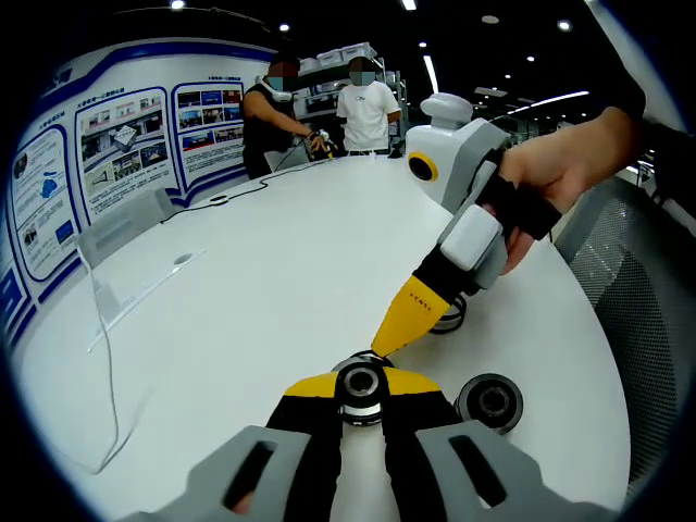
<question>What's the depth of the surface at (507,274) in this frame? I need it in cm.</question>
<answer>It's roughly 21.6 centimeters from the lens.</answer>
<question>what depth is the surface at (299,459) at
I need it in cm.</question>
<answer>4.4 centimeters, roughly.</answer>
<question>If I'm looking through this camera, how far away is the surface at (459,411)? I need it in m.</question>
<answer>It's about 0.094 meters away.</answer>
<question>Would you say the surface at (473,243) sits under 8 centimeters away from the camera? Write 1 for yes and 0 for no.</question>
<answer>0</answer>
